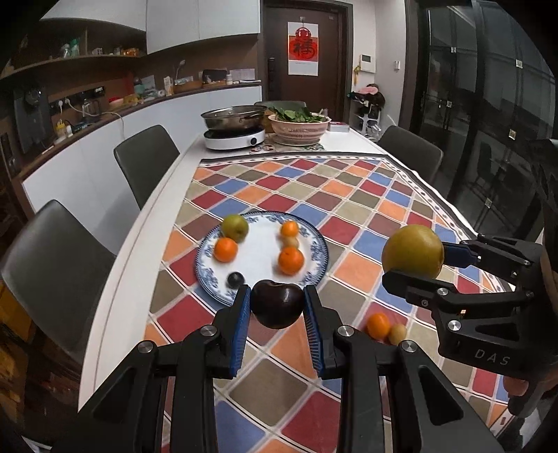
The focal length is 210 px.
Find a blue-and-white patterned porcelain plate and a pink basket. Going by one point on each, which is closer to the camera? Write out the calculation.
Blue-and-white patterned porcelain plate: at (254, 261), depth ≈ 34.1 cm
Pink basket: at (295, 132), depth ≈ 70.4 cm
Depths: 34.1 < 70.4
Closer: blue-and-white patterned porcelain plate
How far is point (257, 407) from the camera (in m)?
0.18
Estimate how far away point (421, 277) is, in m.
0.11
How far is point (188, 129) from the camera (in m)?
1.64
